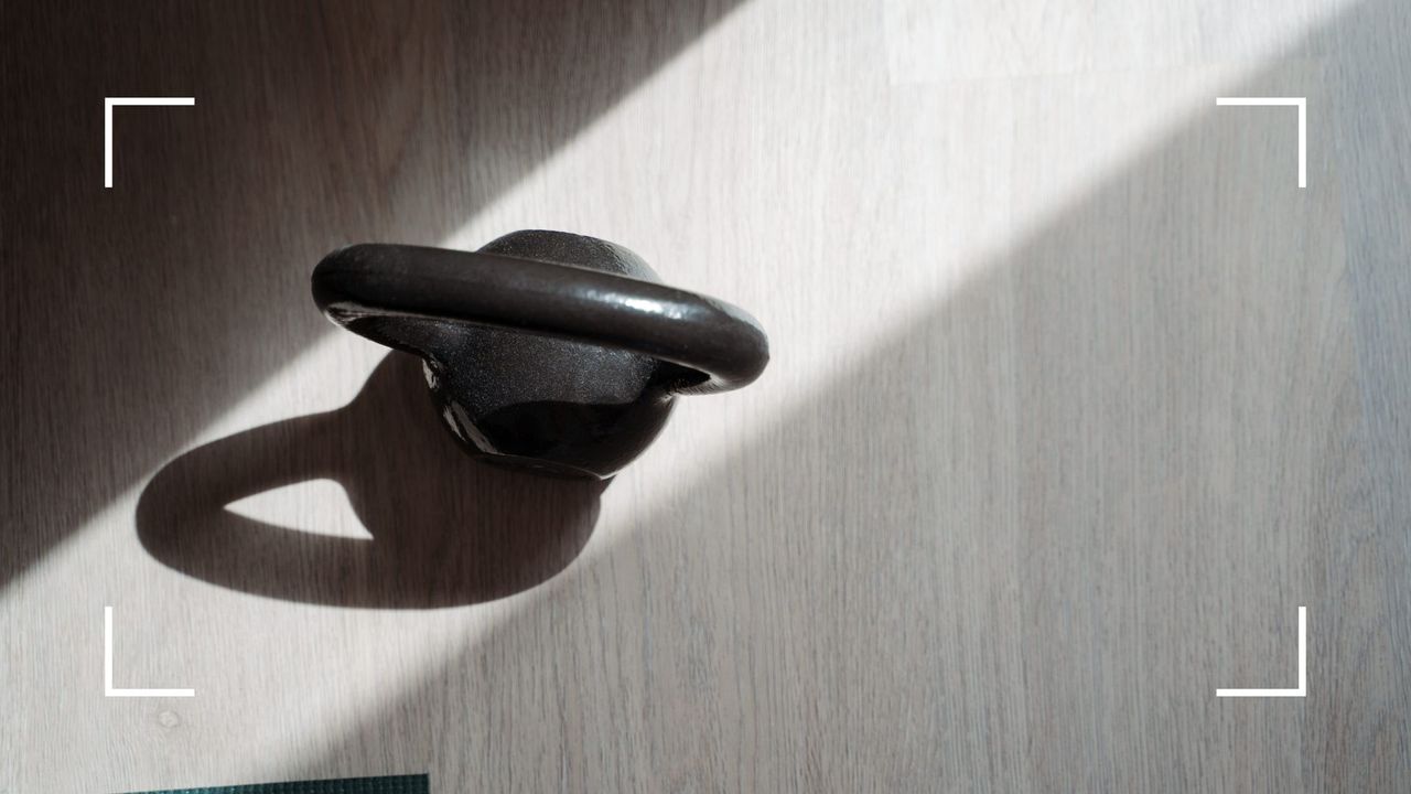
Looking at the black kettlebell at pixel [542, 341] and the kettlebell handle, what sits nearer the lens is the kettlebell handle.
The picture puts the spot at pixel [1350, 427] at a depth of 761 millimeters.
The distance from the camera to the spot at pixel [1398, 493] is 758 millimeters.
